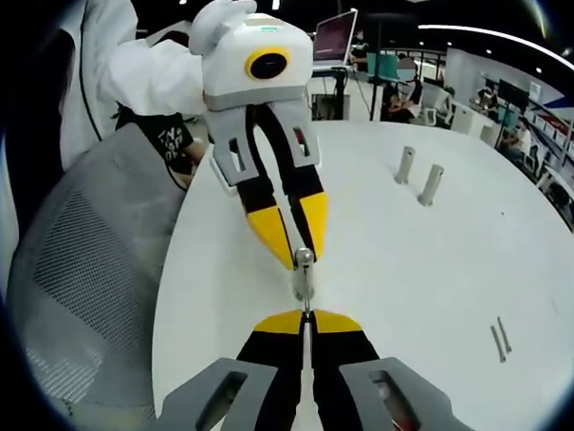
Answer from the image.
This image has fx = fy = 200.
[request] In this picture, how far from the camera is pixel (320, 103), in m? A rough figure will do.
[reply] Maybe 2.19 m.
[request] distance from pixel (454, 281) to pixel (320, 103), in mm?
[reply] Estimated: 2519 mm.
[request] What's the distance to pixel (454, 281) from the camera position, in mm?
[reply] That's 161 mm.
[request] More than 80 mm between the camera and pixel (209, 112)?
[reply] yep
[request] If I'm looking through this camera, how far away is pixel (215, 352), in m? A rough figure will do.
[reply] Estimated at 0.14 m.
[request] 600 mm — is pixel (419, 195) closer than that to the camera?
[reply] yep
